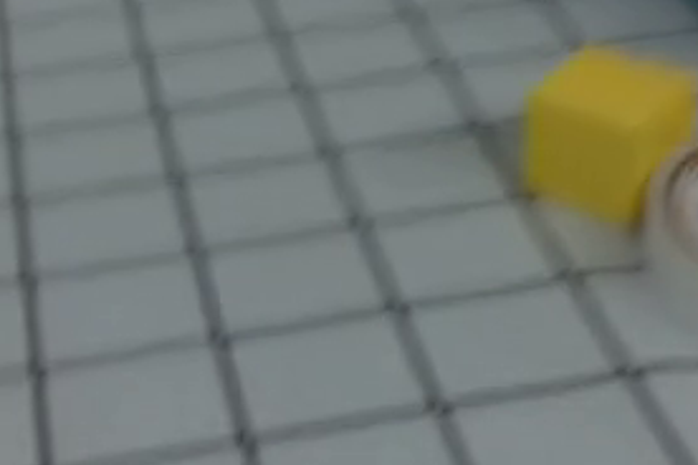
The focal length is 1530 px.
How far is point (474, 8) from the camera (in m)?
0.533
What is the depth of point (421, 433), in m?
0.360
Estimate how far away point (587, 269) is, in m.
0.406
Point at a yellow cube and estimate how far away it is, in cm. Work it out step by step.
Position in the image: (610, 109)
Edges: (579, 208), (630, 57)
Apparent span = √((630 − 579)² + (208 − 57)²) = 159 px
Real span ≈ 4.5 cm
Distance = focal length × real span ÷ apparent span = 1530 × 4.5 ÷ 159 = 43.3 cm
